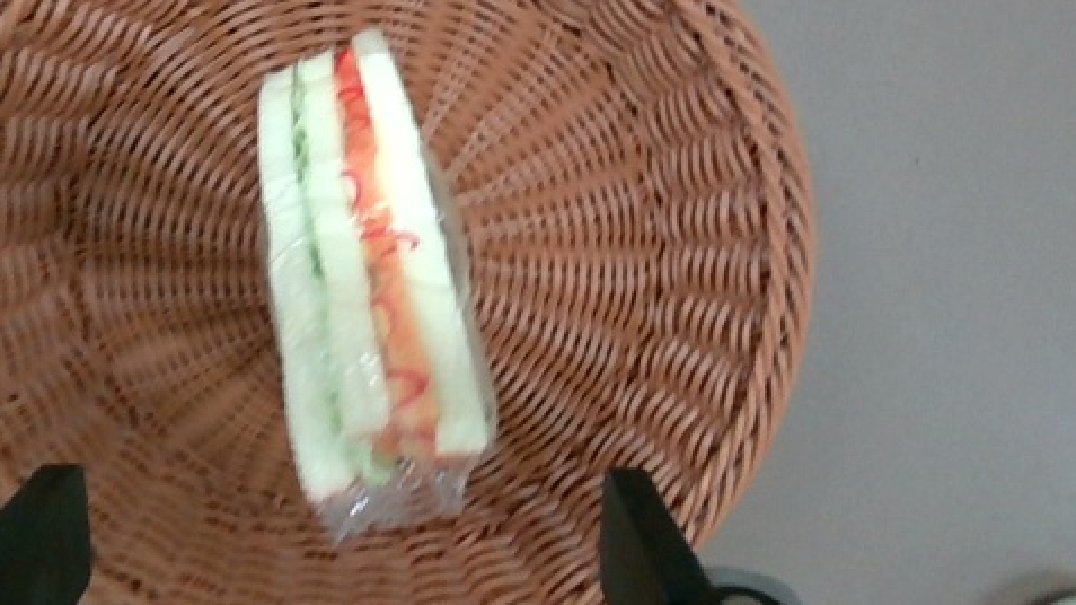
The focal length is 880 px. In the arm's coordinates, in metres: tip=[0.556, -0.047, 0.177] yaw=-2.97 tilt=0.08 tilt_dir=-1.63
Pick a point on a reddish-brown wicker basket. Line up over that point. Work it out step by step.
Reddish-brown wicker basket: pixel (637, 100)
Going straight down, the gripper lands at: (362, 397)
Gap right in the picture ≈ 0.096 m
Gap up in the picture ≈ 0.074 m
Picture right, in the arm's axes = (cos(yaw), sin(yaw)) = (cos(-2.97), sin(-2.97)) = (-0.985, -0.171)
Picture up, in the arm's axes = (-sin(yaw), cos(yaw)) = (0.171, -0.985)
Move = gap right × picture right + gap up × picture up = 0.096 × (-0.985, -0.171) + 0.074 × (0.171, -0.985) = (-0.082, -0.089) m
Target = tip + move = (0.556, -0.047) + (-0.082, -0.089) = (0.474, -0.136) m
Length of the move = √((-0.082)² + (-0.089)²) = 0.121 m
Lined up already (within 0.02 m)? 0.121 ≥ 0.02, so no
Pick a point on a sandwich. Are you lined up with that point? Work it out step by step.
Sandwich: pixel (366, 283)
Going straight down, the gripper lands at: (362, 397)
Gap right in the picture ≈ 0.001 m
Gap up in the picture ≈ 0.024 m
Picture right, in the arm's axes = (cos(yaw), sin(yaw)) = (cos(-2.97), sin(-2.97)) = (-0.985, -0.171)
Picture up, in the arm's axes = (-sin(yaw), cos(yaw)) = (0.171, -0.985)
Move = gap right × picture right + gap up × picture up = 0.001 × (-0.985, -0.171) + 0.024 × (0.171, -0.985) = (0.003, -0.024) m
Target = tip + move = (0.556, -0.047) + (0.003, -0.024) = (0.559, -0.071) m
Length of the move = √(0.003² + (-0.024)²) = 0.024 m
Lined up (within 0.02 m)? 0.024 ≥ 0.02, so no
